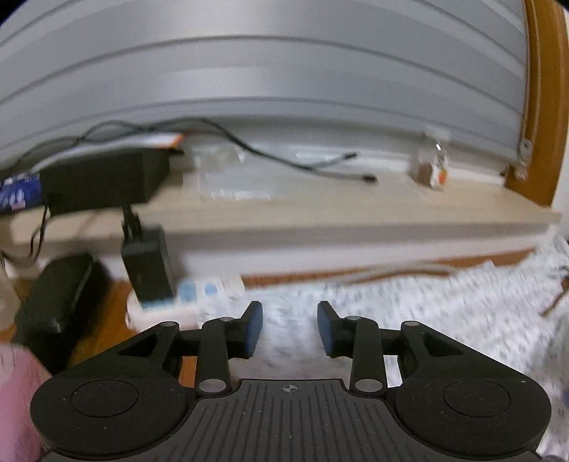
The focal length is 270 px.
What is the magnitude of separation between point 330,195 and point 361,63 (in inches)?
7.58

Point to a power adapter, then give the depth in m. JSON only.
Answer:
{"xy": [148, 267], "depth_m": 0.206}

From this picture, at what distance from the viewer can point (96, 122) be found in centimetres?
24.5

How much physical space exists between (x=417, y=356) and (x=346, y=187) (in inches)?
9.50

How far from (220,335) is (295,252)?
24.2 centimetres

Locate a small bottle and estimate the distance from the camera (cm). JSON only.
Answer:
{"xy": [432, 167], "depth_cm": 32.7}

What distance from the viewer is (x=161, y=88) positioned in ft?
0.829

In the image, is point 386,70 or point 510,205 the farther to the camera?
point 510,205

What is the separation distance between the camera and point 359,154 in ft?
1.204

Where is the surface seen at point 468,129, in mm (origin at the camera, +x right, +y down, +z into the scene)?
(302, -190, 354)

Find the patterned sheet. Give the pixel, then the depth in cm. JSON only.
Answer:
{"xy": [445, 313], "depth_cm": 26.6}

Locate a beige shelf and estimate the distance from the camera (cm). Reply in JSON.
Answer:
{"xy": [356, 217], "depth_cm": 26.9}

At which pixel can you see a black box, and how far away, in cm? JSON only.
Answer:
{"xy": [107, 181], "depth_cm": 19.9}

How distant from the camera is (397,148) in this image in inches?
14.67

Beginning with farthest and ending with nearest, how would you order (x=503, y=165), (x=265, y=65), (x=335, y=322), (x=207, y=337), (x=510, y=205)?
(x=503, y=165), (x=510, y=205), (x=265, y=65), (x=335, y=322), (x=207, y=337)

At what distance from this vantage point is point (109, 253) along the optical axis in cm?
27.0

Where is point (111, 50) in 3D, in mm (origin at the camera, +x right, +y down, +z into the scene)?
(-219, -231, 207)

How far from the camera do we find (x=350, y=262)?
0.349m

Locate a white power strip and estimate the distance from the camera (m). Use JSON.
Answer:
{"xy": [199, 295], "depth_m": 0.249}

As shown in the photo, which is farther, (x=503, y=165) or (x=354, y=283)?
(x=503, y=165)

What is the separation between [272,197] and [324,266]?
13.6 centimetres

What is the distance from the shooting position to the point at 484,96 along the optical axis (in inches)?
12.87

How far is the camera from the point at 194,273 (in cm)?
30.9
